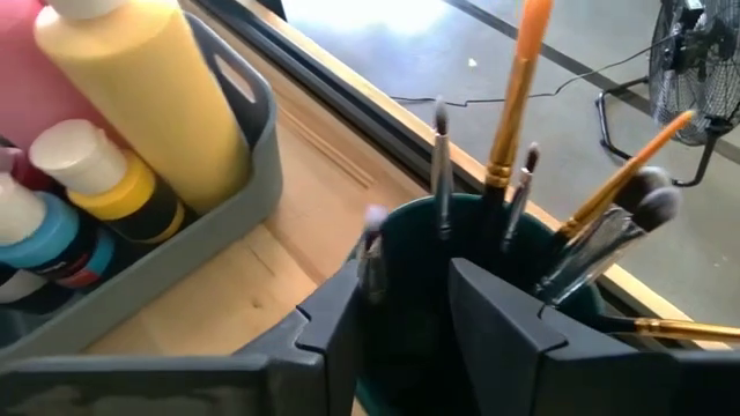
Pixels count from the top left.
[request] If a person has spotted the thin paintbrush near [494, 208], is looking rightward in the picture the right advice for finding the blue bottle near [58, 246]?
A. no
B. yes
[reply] A. no
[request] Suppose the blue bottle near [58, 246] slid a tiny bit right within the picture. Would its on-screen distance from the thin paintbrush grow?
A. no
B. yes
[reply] A. no
